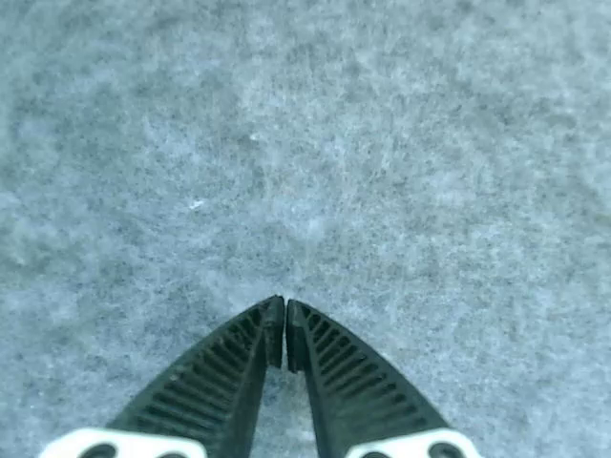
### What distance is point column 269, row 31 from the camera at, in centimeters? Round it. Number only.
15

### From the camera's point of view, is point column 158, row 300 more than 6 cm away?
Yes

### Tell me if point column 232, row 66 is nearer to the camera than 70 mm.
No

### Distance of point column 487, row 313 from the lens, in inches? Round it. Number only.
5

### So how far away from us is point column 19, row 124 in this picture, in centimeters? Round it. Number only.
15

